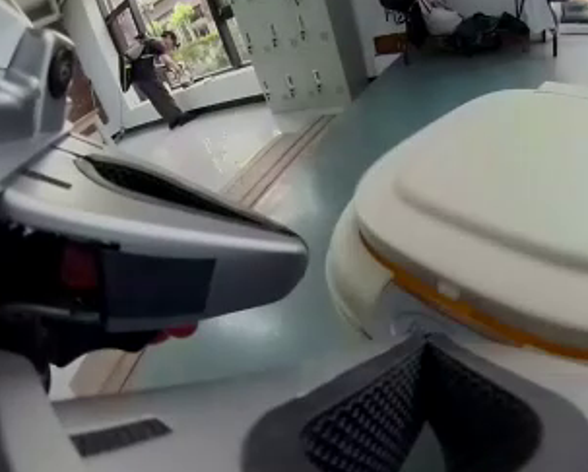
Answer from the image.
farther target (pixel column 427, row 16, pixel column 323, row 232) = pixel column 427, row 16
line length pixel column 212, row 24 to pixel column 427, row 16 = 9.5 ft
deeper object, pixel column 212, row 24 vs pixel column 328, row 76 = pixel column 212, row 24
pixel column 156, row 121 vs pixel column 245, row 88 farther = pixel column 156, row 121
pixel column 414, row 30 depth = 5.3 ft
